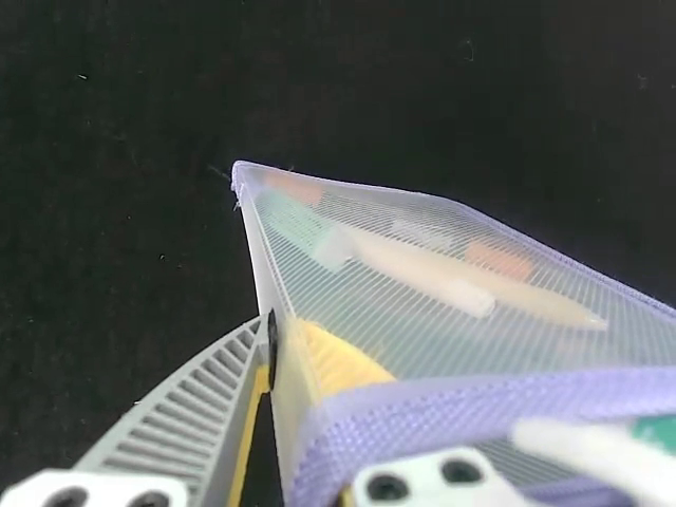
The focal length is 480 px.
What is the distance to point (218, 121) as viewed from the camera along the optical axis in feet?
1.02

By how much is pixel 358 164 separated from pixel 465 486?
11.02 inches

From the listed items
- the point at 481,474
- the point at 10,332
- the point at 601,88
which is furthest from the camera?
the point at 601,88

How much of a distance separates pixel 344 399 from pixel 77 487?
47 mm

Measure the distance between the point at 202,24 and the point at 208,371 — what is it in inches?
11.07

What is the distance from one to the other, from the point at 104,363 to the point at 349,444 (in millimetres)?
243

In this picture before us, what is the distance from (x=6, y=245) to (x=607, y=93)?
44.7 centimetres

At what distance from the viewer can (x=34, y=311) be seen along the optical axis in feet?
0.91

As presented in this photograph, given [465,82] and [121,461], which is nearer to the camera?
[121,461]

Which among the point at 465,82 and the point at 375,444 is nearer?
the point at 375,444

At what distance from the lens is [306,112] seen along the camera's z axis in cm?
32.9

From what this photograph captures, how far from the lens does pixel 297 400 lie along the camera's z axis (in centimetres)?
10.8

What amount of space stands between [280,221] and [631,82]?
0.34 metres

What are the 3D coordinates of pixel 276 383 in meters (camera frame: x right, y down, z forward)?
(-0.017, 0.037, 0.134)

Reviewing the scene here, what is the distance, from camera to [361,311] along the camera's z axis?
0.615ft

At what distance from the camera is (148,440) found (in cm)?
8.7

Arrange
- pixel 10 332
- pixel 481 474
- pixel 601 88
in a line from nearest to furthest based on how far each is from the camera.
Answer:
pixel 481 474 < pixel 10 332 < pixel 601 88

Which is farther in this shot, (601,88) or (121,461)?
(601,88)

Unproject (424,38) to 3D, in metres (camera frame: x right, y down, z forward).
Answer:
(0.064, -0.160, 0.355)

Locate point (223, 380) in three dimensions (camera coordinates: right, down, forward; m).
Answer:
(-0.025, 0.028, 0.106)

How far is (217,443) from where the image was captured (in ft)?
0.29

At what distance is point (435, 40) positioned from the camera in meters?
0.36

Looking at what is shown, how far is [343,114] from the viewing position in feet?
1.10
